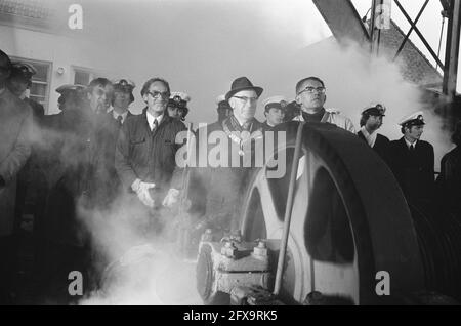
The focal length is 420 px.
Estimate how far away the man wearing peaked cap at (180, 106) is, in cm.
368.9
